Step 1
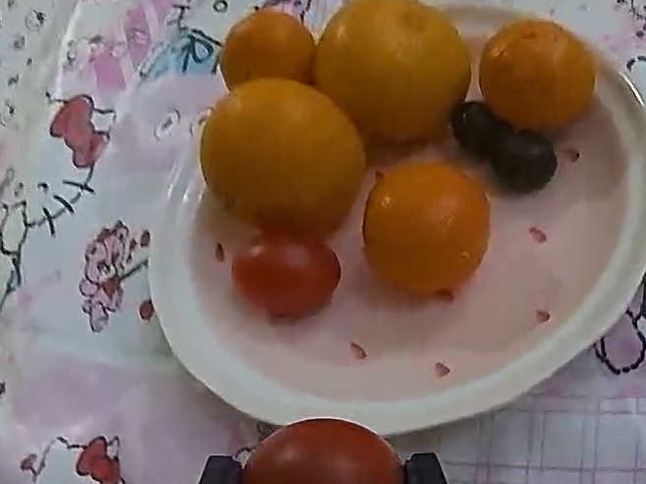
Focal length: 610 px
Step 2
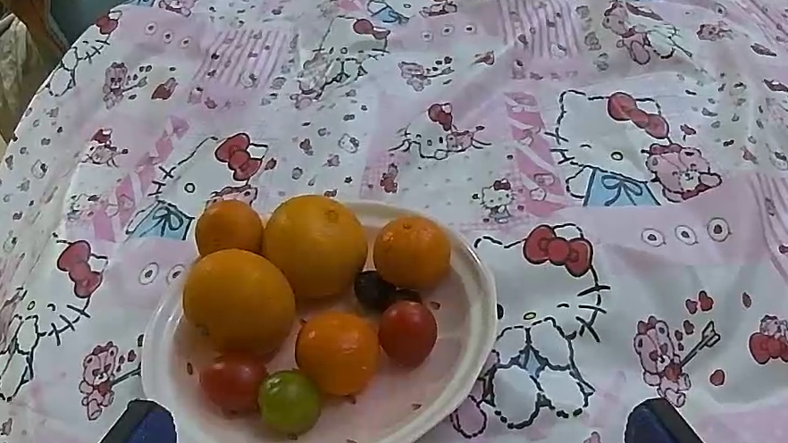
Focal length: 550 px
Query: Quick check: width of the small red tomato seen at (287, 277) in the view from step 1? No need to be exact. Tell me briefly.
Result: Around 0.04 m across.
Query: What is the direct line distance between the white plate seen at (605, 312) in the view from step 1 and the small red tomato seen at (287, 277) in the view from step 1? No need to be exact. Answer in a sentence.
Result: That's roughly 0.11 m.
